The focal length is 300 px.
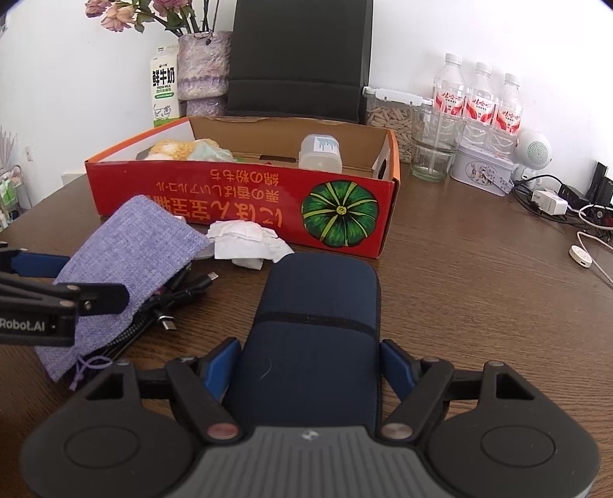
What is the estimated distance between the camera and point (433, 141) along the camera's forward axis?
0.41 m

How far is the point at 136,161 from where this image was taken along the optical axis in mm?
239

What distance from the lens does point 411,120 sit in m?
0.43

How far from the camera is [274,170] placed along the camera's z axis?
0.713 ft

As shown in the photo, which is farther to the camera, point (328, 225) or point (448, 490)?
point (328, 225)

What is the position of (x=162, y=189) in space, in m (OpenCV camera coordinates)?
(-0.134, -0.058, 0.251)

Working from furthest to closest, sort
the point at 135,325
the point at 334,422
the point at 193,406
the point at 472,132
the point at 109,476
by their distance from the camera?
the point at 472,132, the point at 135,325, the point at 334,422, the point at 193,406, the point at 109,476

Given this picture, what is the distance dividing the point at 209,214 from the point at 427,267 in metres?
0.20

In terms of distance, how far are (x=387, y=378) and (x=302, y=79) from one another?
1.638 ft

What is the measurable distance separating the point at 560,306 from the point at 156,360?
34.0cm

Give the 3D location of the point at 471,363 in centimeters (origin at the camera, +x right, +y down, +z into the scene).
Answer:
(10.7, 7.2, 15.9)

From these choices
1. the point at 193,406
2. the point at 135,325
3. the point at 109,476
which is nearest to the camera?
the point at 109,476

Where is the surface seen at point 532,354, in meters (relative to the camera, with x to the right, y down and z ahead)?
(0.168, 0.074, 0.162)

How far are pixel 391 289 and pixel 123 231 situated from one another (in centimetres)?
20.7

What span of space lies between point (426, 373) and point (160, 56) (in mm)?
748

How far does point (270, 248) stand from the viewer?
226 mm

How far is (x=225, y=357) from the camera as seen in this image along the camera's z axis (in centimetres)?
11.1

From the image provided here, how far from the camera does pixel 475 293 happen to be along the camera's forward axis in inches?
8.53

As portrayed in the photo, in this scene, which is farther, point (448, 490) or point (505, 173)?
point (505, 173)

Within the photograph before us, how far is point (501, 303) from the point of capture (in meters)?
0.21

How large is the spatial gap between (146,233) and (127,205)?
44mm

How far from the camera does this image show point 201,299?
196 millimetres

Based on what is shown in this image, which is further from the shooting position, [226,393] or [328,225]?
[328,225]
